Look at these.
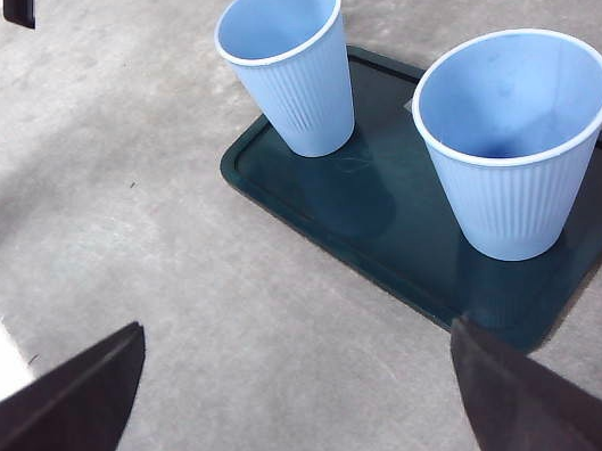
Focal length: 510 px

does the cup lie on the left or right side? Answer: right
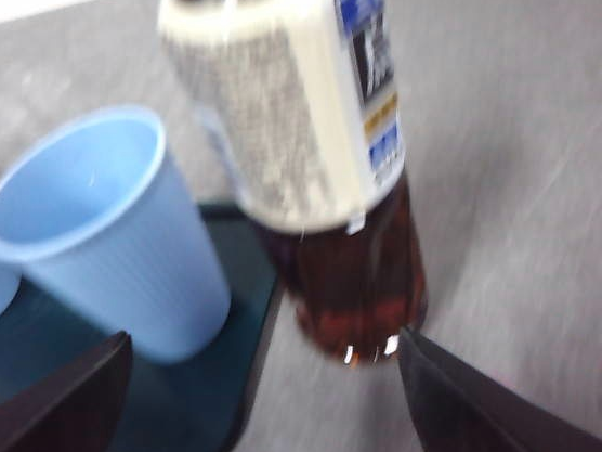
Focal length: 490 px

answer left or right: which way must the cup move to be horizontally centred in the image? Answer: right
